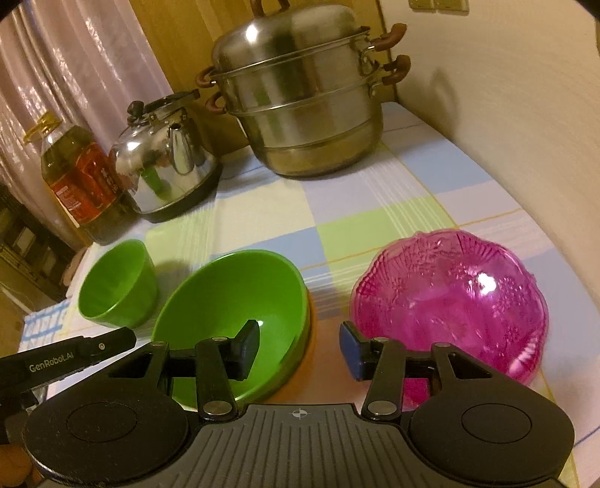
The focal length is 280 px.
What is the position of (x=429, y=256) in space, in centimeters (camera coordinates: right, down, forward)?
(13.6, -0.2, 26.8)

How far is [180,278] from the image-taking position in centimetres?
41.9

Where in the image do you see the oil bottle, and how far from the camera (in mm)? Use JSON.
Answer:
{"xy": [78, 184], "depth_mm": 448}

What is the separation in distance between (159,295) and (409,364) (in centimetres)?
41.7

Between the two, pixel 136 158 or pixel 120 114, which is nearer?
pixel 136 158

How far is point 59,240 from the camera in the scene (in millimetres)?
1704

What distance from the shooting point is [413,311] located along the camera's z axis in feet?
0.843

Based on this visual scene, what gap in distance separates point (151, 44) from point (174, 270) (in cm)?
49.9

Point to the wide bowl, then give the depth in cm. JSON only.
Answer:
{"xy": [233, 311], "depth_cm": 24.7}

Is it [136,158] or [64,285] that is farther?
[64,285]

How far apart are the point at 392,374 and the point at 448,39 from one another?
0.500m

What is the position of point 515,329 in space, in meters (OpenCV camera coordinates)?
(0.198, 0.064, 0.193)

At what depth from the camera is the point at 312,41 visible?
29.8 centimetres

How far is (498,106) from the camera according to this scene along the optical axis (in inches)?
10.89

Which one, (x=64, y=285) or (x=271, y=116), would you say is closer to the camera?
(x=271, y=116)

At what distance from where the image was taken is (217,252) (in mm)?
428

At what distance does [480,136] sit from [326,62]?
27.0 cm

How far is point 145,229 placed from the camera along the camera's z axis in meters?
0.549

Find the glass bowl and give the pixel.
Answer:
(450, 307)

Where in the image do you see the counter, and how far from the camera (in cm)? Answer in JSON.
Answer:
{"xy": [375, 195], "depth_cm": 40.1}

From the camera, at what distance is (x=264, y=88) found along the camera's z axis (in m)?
0.352
